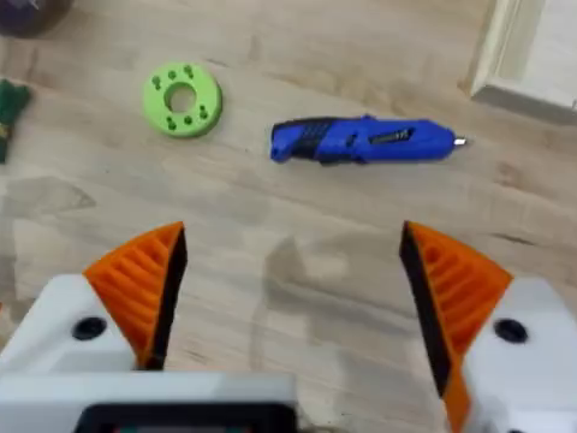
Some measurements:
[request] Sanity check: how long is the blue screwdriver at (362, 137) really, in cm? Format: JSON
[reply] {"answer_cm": 20.1}
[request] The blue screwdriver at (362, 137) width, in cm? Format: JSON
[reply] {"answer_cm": 5.1}
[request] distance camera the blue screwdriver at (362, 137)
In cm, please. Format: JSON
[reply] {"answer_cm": 47.7}
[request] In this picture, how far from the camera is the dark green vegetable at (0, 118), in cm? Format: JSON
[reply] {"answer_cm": 50.6}
